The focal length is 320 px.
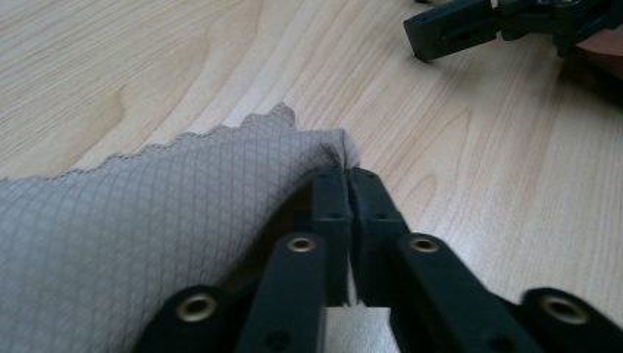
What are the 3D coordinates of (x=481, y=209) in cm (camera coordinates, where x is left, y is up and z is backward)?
(-7.2, -1.4, -13.6)

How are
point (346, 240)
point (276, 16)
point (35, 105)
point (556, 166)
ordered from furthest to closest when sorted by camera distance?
point (276, 16) > point (556, 166) > point (35, 105) > point (346, 240)

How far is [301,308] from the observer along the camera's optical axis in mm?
53

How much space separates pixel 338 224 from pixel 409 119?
9.6cm

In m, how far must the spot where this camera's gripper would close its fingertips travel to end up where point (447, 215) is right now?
0.05

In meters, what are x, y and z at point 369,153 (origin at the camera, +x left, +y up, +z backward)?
(-0.025, 0.010, -0.141)

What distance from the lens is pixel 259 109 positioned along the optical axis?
5.65 inches

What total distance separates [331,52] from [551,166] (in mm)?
123

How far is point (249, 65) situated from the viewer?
15.5 cm

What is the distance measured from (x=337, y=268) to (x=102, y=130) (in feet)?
0.36

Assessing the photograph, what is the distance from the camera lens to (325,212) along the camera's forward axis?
0.263 ft

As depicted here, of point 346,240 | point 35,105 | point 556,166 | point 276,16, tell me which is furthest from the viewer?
point 276,16

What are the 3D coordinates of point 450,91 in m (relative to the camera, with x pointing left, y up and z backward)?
(-0.073, 0.045, -0.168)

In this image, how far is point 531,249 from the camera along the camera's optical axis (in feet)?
0.43

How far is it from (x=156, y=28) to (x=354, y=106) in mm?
106

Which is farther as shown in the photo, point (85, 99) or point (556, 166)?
point (556, 166)

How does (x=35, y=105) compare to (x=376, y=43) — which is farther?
(x=376, y=43)

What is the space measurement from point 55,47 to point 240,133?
10.1 centimetres

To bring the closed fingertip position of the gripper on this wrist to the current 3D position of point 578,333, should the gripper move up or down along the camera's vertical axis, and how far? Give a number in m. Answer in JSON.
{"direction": "down", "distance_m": 0.017}

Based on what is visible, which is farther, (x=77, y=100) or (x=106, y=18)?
(x=106, y=18)

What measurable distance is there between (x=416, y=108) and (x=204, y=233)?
118mm

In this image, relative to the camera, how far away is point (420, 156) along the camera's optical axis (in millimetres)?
145

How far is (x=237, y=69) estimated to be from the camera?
15.3 centimetres

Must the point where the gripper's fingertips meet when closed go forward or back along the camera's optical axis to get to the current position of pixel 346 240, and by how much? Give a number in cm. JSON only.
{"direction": "back", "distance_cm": 3.7}

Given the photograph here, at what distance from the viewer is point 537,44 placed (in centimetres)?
20.2

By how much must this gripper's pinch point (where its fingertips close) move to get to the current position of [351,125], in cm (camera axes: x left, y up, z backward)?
(-0.9, 3.1, -3.3)

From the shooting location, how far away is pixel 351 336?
0.10m
